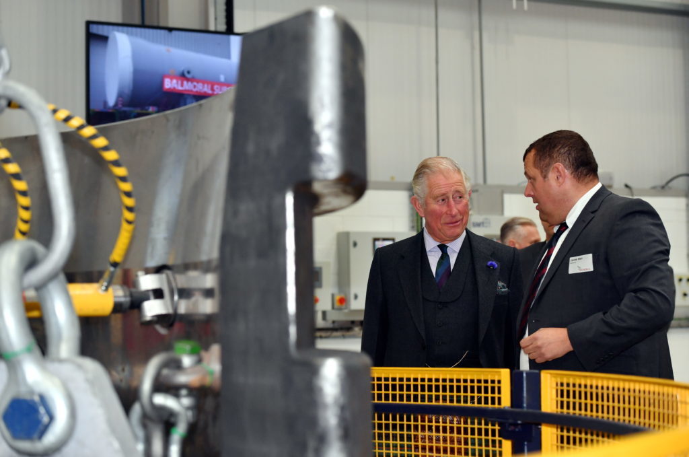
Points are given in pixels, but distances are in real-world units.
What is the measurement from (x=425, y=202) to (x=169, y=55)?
7.67ft

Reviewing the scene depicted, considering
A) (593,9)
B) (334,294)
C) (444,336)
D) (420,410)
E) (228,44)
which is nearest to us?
(420,410)

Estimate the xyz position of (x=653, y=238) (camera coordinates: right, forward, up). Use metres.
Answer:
(0.77, 1.92, -0.03)

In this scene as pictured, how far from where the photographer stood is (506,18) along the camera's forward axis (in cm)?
630

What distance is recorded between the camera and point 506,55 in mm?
6270

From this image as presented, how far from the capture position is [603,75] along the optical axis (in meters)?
6.61

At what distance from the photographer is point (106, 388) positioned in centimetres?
72

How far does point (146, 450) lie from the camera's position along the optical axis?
0.79 metres

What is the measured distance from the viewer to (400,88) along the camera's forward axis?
5984mm

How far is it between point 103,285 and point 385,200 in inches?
188

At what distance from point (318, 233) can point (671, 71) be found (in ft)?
12.2

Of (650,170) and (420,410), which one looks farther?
(650,170)

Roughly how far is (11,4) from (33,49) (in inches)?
12.5

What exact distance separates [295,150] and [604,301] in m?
1.47

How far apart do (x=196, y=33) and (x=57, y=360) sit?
3.84m

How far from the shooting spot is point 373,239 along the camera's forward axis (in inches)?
208

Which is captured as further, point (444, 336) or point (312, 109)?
point (444, 336)

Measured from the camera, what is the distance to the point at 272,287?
0.72 m

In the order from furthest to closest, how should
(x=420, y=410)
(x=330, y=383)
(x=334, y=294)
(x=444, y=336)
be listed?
(x=334, y=294) > (x=444, y=336) > (x=420, y=410) > (x=330, y=383)

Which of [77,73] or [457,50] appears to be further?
[457,50]

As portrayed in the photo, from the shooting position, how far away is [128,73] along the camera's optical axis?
4.14 metres

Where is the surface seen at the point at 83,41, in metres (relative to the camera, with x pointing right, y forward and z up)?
(-1.74, 5.14, 1.25)

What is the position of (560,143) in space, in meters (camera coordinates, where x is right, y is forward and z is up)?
(0.63, 2.24, 0.25)
